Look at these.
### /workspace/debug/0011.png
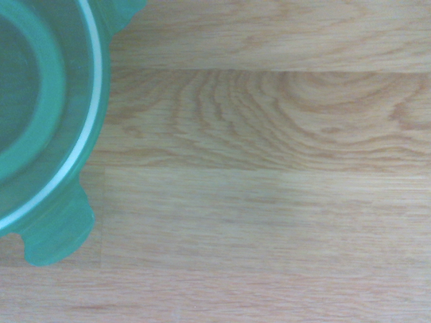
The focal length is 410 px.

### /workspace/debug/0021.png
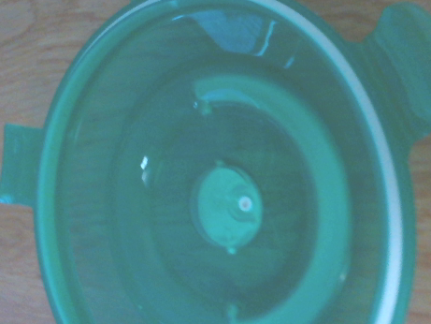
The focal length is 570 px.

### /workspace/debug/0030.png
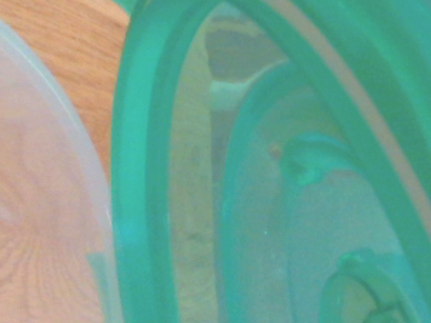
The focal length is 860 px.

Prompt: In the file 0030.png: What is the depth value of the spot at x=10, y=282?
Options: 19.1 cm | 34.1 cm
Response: 34.1 cm

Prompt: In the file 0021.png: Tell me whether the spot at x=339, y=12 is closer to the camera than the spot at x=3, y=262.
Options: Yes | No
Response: Yes

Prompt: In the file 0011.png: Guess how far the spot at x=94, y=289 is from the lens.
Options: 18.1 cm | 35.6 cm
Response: 18.1 cm

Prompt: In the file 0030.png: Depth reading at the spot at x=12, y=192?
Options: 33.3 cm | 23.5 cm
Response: 33.3 cm

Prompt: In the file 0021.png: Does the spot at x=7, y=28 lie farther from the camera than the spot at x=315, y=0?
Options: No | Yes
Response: Yes

